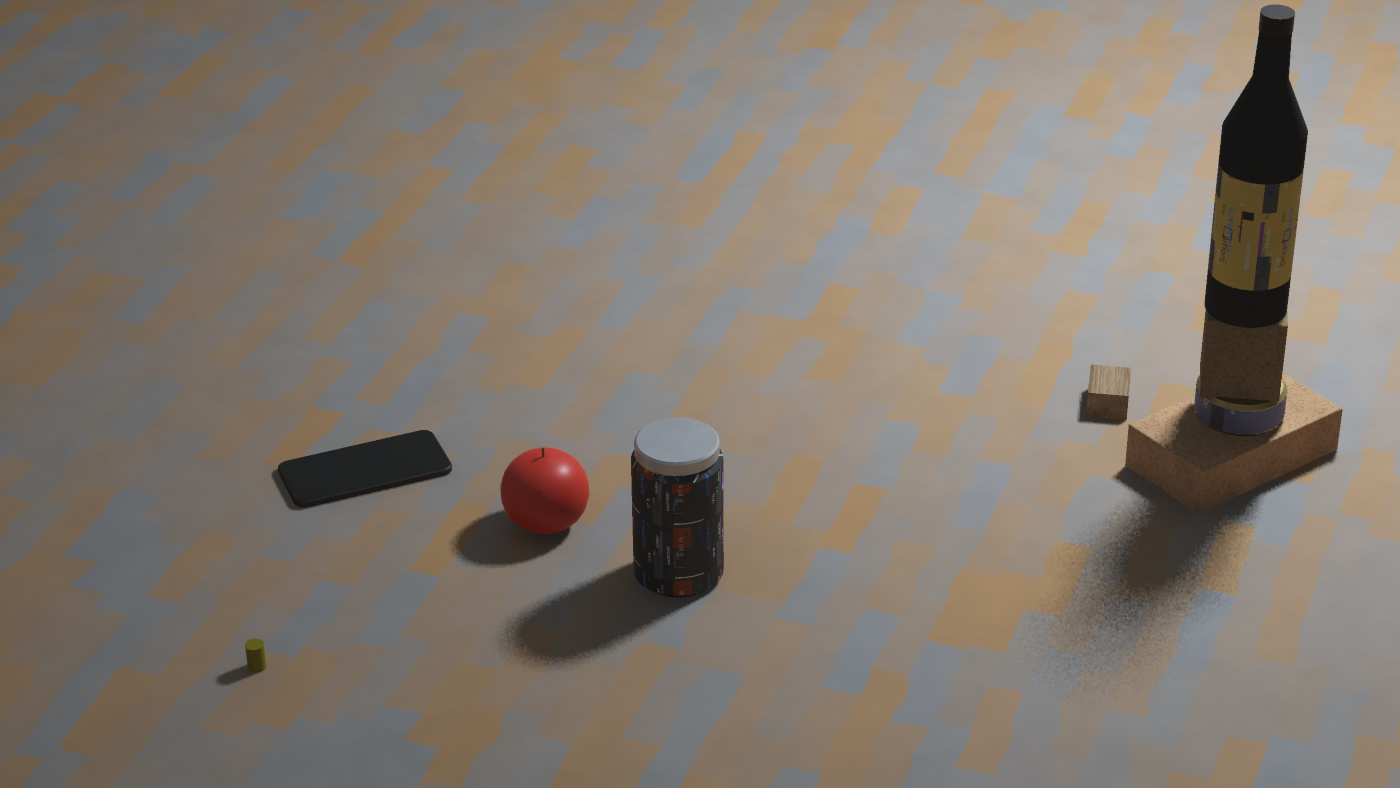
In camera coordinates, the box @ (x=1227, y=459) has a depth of 2.72 meters.
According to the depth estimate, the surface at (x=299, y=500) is 2.75 meters from the camera.
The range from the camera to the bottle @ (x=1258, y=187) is 2.61 meters.
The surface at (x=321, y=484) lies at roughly 2.77 meters from the camera.
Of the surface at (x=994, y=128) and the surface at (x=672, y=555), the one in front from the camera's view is the surface at (x=672, y=555).
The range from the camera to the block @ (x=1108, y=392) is 2.86 meters.
